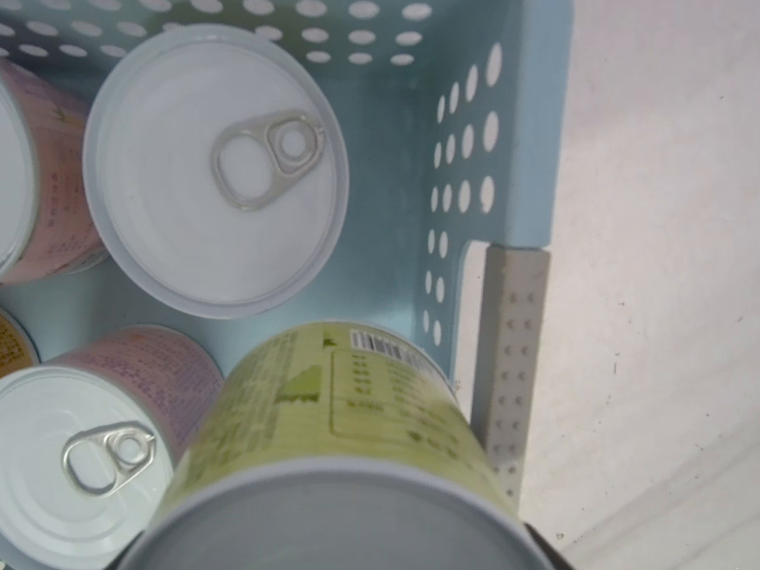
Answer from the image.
From the lens, the can lid @ (215, 145) is about 119 millimeters away.
From the lens, the basket is about 133 millimeters away.
From the lens, the yellow-green labelled can @ (335, 390) is about 76 millimeters away.
The span of the can lid @ (215, 145) from edge to edge is 76 millimeters.
The direct distance between the basket @ (430, 37) and the yellow-green labelled can @ (335, 390) works out to 115 millimeters.
